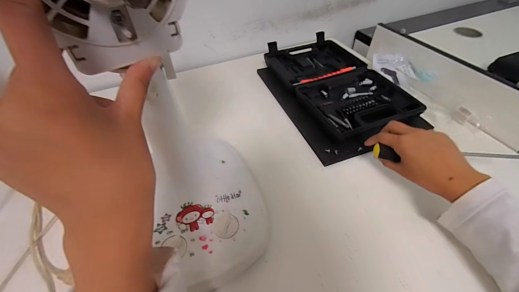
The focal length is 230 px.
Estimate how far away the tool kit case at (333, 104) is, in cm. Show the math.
Edges: (268, 43), (424, 109)
Actual size ≈ 39.8 cm
Apparent size = √((424 - 268)² + (109 - 43)²) = 169 px
Distance from the camera = focal length · actual size / apparent size = 230 · 39.8 / 169 = 54.2 cm
